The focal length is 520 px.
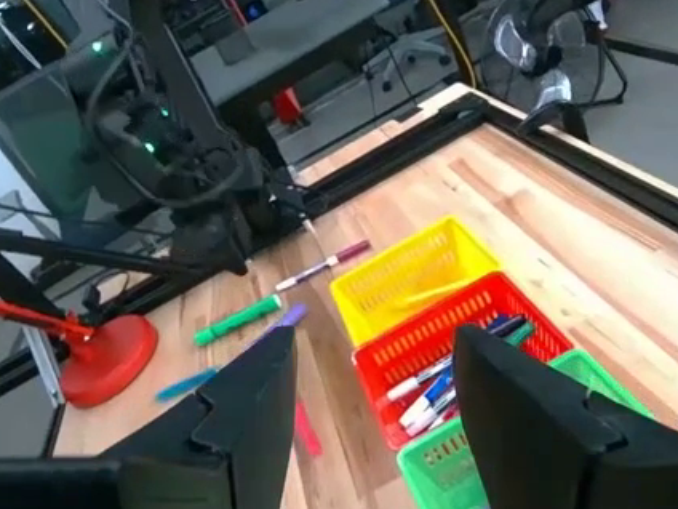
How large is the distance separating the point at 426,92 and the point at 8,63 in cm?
273.9

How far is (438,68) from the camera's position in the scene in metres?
3.46

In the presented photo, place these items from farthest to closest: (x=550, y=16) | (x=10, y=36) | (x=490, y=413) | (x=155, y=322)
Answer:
(x=10, y=36) > (x=550, y=16) > (x=155, y=322) > (x=490, y=413)

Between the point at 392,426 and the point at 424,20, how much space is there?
3.65m

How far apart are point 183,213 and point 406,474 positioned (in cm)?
34.1

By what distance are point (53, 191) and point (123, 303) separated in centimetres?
219.3

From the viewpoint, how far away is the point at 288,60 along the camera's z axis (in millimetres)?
1060

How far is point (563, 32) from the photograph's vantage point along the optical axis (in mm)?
2044

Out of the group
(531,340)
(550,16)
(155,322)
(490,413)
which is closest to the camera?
(490,413)

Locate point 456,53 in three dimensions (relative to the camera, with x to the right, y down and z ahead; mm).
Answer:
(611, -1045, 2696)

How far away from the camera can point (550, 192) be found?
0.60m

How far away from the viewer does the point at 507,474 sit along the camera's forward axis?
0.08 meters

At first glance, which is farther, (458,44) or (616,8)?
(616,8)

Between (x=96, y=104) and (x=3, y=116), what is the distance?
2592mm

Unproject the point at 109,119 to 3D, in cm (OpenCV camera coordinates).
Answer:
(-20.9, -12.3, 46.6)

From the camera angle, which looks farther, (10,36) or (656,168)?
(10,36)

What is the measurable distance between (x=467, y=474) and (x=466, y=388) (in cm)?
32.6

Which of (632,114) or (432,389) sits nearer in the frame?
(432,389)

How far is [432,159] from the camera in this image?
0.78 metres

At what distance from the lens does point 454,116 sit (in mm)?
816

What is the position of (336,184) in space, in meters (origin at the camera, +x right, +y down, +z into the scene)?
(-0.004, -0.110, 0.823)

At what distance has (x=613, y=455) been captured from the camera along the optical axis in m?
0.06

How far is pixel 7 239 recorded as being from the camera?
2.280ft
